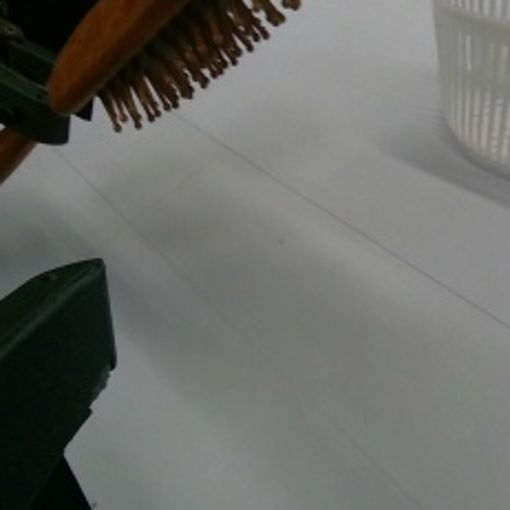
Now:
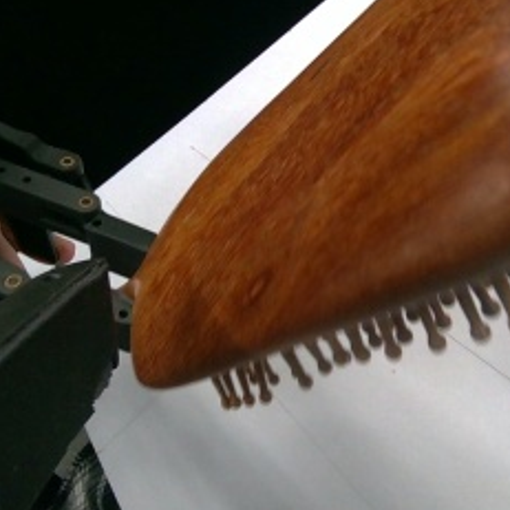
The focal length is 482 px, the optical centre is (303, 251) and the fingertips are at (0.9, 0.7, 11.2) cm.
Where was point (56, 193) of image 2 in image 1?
out of view
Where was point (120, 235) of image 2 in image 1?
[39, 53]
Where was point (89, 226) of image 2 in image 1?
[14, 43]
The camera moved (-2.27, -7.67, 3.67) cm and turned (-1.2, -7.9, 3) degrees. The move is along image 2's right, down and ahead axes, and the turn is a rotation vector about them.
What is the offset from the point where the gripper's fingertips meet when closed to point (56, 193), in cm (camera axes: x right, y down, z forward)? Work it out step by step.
Match in image 1: out of view, so can't triangulate
Depth ≈ 17.5 cm
Right of the camera = (x − centre x) × depth ÷ focal length = (56 − 303) × 17.5 ÷ 482 = -9.0 cm
Down from the camera = (y − centre y) × depth ÷ focal length = (193 − 251) × 17.5 ÷ 482 = -2.1 cm
From the fingertips = (right, down, depth) − fingertips = (-9.0, -2.1, 17.5) − (0.9, 0.7, 11.2) = (-9.9, -2.8, 6.3) cm
Would the fingertips close on that exact spot? no
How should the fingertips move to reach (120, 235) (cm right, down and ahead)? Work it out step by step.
Match in image 1: (39, 53)
Lens distortion: small
Without the rotation = (39, 53) rotated by (1.2, 7.9, -3) degrees = (109, 66)
Shift in y = 66 − 235 = -169 px
Pixels from centre = 66 − 251 = -185 px
Depth = (focal length × move down − pixels from centre × move ahead) ÷ shift = (482 × (-7.67) − (-185) × 3.67) ÷ (-169) = (-3696.94 − (-678.95)) ÷ (-169) = -3017.99 ÷ (-169) = 17.9 cm
Right of the camera = (x − centre x) × depth ÷ focal length = (120 − 303) × 17.9 ÷ 482 = -6.8 cm
Down from the camera = (y − centre y) × depth ÷ focal length = (235 − 251) × 17.9 ÷ 482 = -0.6 cm
From the fingertips = (right, down, depth) − fingertips = (-6.8, -0.6, 17.9) − (0.9, 0.7, 11.2) = (-7.7, -1.3, 6.7) cm
Would the fingertips close on that exact spot? no
